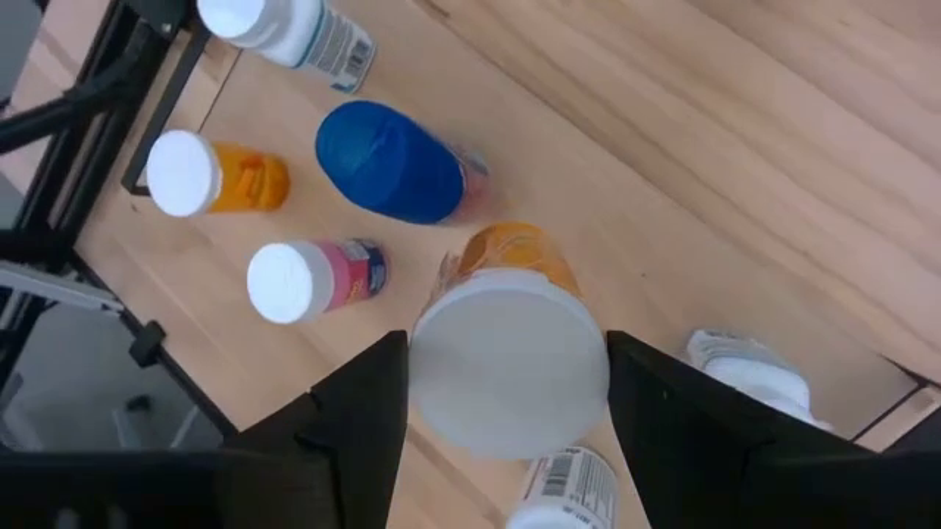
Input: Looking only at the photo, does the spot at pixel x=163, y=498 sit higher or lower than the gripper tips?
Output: Lower.
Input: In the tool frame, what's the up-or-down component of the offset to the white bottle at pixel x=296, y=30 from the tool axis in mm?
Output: Up 82 mm.
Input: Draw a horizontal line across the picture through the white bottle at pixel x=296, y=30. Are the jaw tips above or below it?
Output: Below.
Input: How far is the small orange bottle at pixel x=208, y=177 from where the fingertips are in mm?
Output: 207 mm.
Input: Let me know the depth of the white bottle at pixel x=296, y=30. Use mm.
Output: 224 mm.
